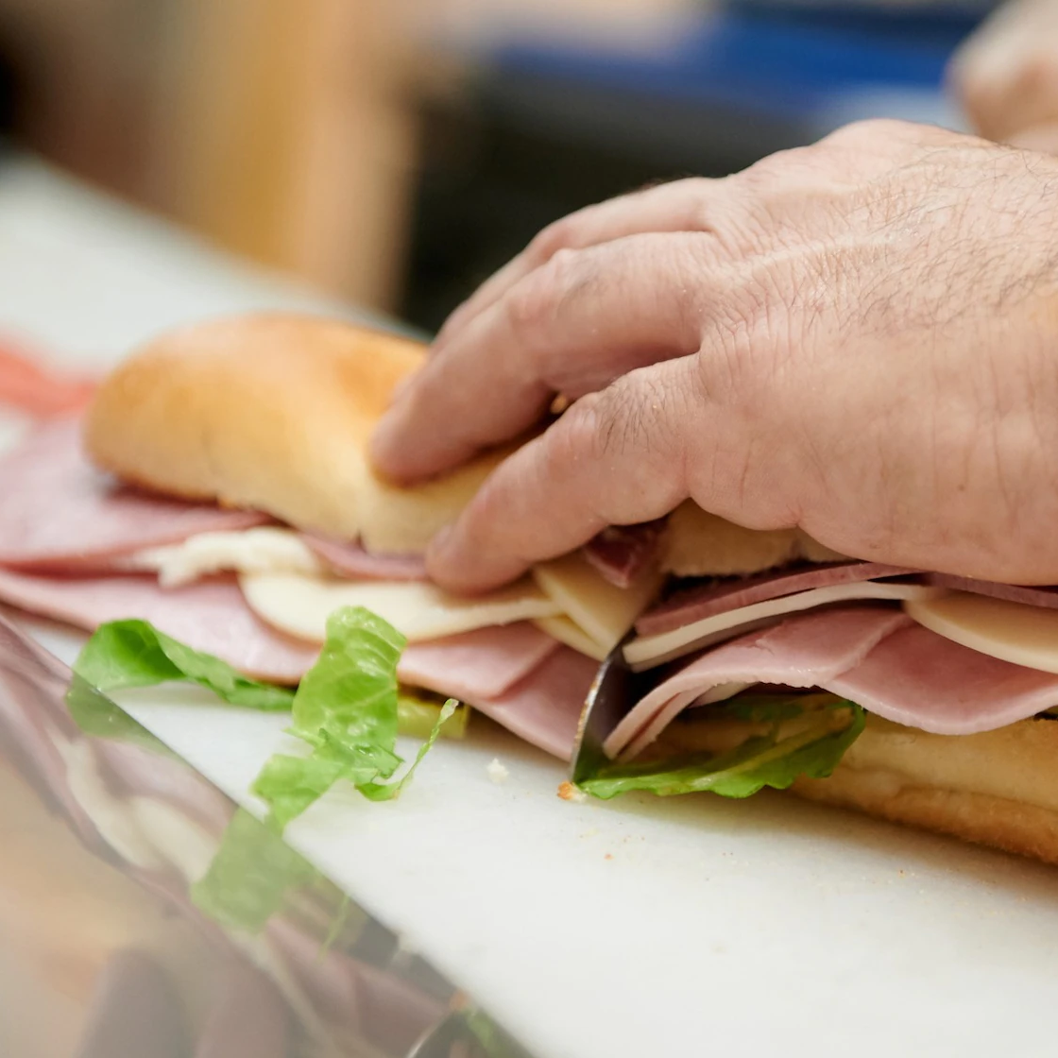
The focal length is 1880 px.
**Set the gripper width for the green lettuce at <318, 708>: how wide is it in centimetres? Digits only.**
3.5

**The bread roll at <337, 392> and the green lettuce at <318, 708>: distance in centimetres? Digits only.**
7.3

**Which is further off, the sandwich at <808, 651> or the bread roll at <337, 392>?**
bread roll

